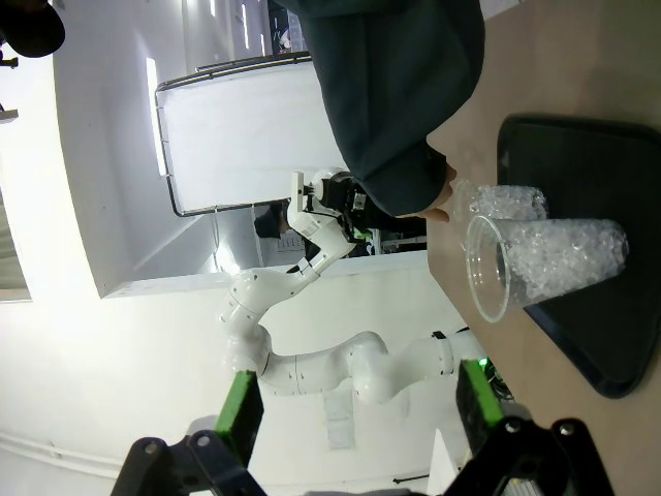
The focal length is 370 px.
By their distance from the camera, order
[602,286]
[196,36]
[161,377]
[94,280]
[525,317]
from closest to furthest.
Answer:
[602,286]
[525,317]
[94,280]
[161,377]
[196,36]

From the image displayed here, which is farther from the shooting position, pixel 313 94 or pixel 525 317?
pixel 313 94

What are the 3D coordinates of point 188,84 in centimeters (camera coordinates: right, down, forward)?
(-95.9, -118.4, 215.8)

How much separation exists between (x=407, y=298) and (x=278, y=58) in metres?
1.744

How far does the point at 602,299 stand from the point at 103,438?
127.37 inches

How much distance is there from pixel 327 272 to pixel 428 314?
0.604 metres

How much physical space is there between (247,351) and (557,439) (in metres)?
0.796

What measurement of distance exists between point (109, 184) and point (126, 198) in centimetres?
21.9

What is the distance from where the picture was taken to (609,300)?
0.974ft

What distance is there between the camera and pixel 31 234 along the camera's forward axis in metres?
1.848

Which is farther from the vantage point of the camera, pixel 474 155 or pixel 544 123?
pixel 474 155

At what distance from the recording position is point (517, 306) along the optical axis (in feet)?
0.891

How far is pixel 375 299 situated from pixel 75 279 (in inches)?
72.97

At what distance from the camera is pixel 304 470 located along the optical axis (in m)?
2.513

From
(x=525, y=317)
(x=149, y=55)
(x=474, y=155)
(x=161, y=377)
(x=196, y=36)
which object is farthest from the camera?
(x=196, y=36)

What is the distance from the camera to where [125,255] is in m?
2.385

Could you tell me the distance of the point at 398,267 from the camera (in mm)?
1918

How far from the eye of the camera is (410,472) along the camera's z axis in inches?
101.42

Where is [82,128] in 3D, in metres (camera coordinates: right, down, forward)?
(-1.621, -0.855, 1.904)

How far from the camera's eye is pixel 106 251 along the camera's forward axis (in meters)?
2.168

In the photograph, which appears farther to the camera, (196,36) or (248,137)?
(196,36)

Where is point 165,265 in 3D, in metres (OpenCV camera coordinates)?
(-1.428, 0.045, 2.965)

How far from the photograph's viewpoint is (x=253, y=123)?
2.254 m
